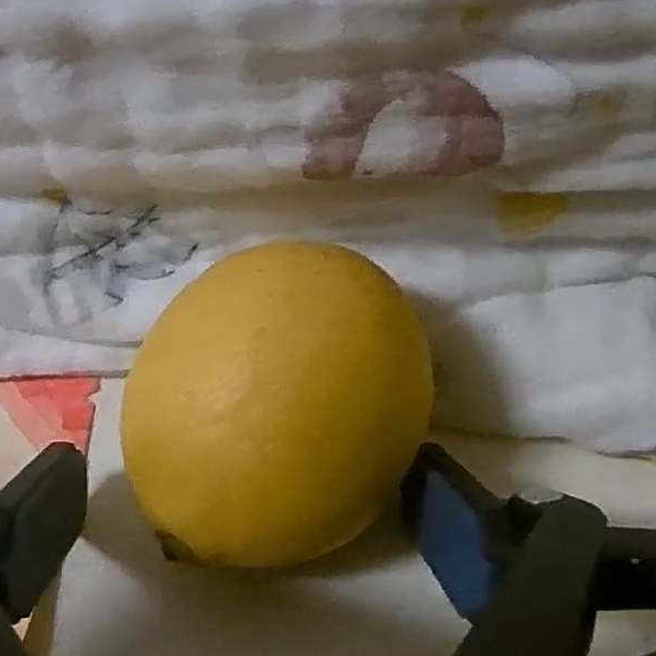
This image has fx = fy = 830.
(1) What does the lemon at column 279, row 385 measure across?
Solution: 0.050 meters.
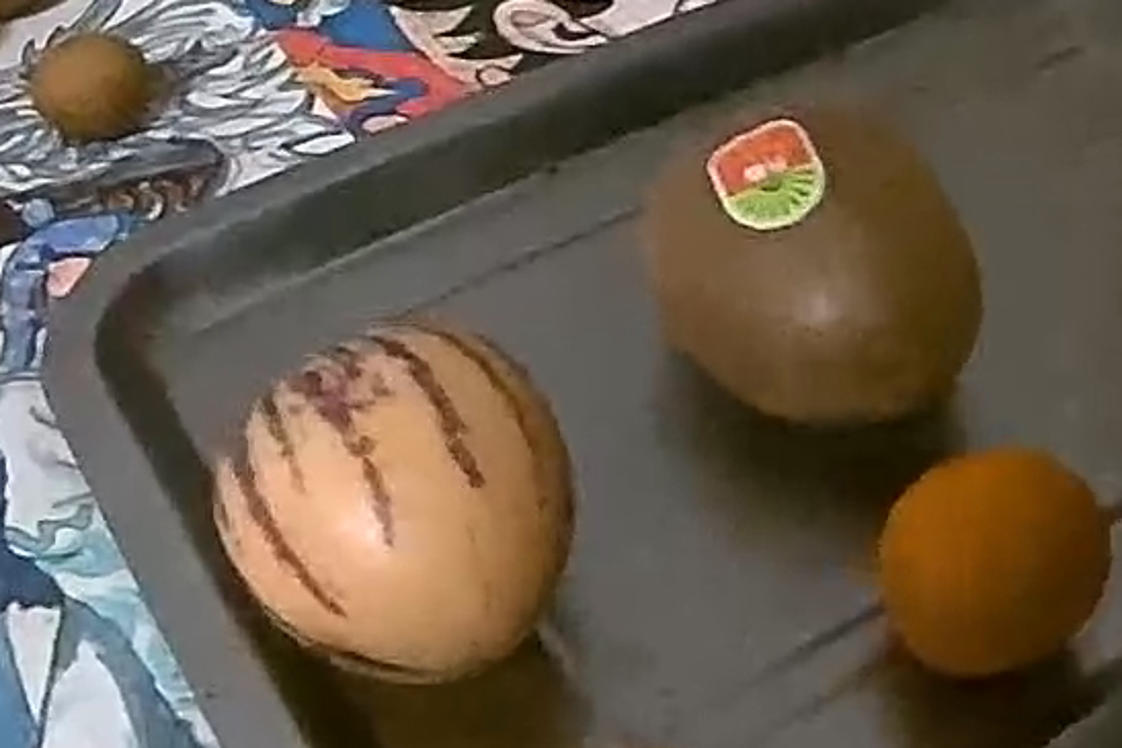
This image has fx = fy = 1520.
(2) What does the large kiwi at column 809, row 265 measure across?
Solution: 0.055 meters.
